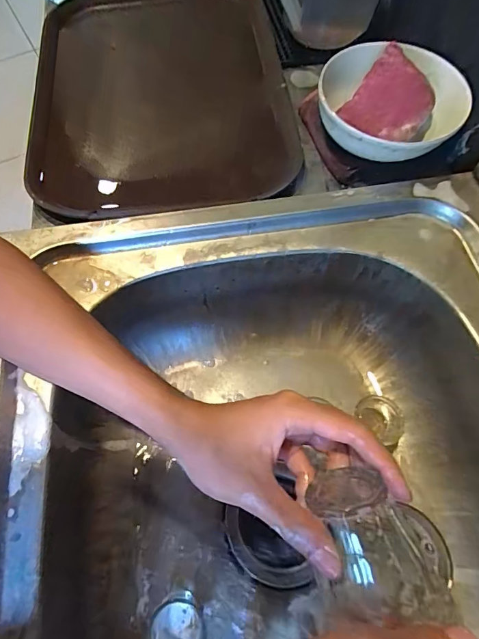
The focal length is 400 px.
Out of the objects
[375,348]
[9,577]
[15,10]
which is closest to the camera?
[9,577]

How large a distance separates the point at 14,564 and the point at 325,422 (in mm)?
236

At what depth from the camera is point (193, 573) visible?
0.388 metres

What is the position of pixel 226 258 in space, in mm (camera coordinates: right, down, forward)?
(-14, -61, 384)

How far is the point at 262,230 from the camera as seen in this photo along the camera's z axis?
387 millimetres

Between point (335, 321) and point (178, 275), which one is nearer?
point (178, 275)

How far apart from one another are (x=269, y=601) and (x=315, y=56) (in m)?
0.625

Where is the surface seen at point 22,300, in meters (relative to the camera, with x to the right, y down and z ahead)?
(-0.163, -0.015, 0.280)

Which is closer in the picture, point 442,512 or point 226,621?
point 226,621

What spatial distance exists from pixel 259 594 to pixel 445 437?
23.2 centimetres

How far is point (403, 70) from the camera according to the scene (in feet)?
1.299

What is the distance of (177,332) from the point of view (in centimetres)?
45.2

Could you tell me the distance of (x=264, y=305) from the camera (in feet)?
1.517

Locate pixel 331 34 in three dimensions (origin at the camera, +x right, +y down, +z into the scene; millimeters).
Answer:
(121, -384, 522)

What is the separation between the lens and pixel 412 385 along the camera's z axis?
447 millimetres

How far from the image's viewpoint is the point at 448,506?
0.416 metres

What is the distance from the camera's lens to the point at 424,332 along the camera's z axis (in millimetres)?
420

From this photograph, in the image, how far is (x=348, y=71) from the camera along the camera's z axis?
456 millimetres

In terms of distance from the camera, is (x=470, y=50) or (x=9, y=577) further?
(x=470, y=50)

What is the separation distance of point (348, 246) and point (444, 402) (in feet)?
0.591

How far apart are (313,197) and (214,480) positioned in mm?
279

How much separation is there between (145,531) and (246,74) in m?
0.575

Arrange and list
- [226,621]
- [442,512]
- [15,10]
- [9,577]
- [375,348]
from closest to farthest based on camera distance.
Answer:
1. [9,577]
2. [226,621]
3. [442,512]
4. [375,348]
5. [15,10]
